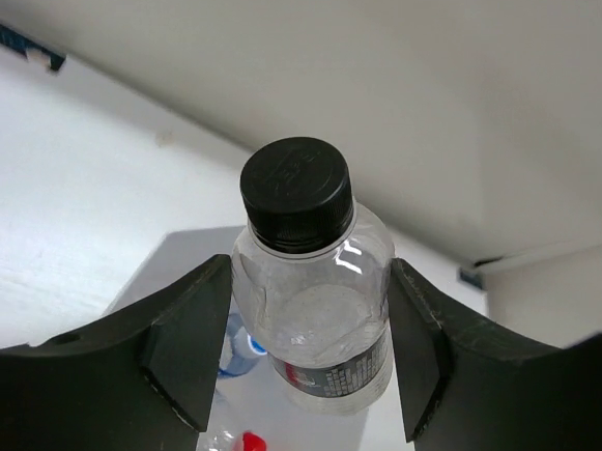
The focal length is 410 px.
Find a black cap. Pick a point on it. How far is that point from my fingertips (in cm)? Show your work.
Where the fingertips would meet: at (309, 266), depth ~ 14.9 cm
Black cap: at (295, 190), depth ~ 11.3 cm
Forward = object depth - fingertip depth = 11.3 - 14.9 = -3.6 cm
Right of the fingertips ~ -0.2 cm
Down from the fingertips ~ -2.5 cm
Distance = sqrt(forward**2 + right**2 + down**2) = sqrt((-3.6)**2 + (-0.2)**2 + (-2.5)**2) = 4.4 cm
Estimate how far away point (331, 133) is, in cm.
64.6
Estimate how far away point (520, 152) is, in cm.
64.2
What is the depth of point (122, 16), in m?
0.490
